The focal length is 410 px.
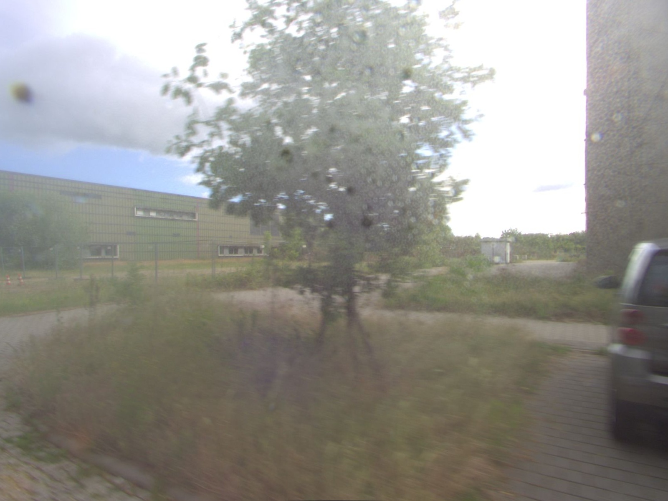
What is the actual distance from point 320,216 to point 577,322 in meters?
5.33

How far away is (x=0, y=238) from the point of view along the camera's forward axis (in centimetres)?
3197

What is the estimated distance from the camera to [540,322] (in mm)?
7724

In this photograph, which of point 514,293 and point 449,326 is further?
point 514,293

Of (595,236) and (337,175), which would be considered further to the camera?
(595,236)

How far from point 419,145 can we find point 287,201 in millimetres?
1888

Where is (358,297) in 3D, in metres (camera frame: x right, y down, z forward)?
(0.28, 0.53, 4.82)

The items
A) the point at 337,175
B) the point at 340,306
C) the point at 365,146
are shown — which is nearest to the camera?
the point at 365,146

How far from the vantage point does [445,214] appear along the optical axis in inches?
171

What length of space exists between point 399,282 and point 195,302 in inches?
175

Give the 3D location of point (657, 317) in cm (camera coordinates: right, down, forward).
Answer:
(238, 47, 301)

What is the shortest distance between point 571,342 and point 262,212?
5.06 m

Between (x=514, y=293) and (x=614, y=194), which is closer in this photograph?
(x=514, y=293)

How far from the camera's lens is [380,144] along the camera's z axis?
3325 mm

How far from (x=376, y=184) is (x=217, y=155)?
172cm

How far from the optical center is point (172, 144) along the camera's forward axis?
3.71 metres

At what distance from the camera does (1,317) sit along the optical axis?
996 cm

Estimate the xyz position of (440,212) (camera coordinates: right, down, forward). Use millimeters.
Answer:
(1182, -402, 4552)

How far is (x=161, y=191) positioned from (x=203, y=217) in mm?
8770

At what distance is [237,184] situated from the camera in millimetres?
4191

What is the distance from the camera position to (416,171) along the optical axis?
3.59 m

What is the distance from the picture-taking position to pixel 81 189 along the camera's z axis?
5121 centimetres

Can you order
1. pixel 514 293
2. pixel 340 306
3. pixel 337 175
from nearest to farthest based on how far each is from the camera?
pixel 337 175
pixel 340 306
pixel 514 293
